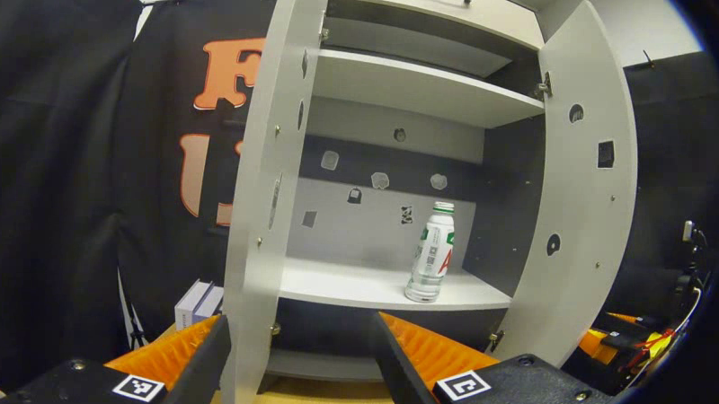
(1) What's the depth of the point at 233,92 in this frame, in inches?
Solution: It's 30.7 in away.
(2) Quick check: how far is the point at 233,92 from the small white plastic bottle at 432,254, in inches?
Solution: The distance is about 30.6 in.
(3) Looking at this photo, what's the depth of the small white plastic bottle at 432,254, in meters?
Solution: About 0.470 m.
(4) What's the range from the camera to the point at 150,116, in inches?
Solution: About 28.3 in.
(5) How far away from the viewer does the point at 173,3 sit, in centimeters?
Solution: It's about 70.8 cm away.
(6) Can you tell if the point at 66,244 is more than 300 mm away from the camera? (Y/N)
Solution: Y
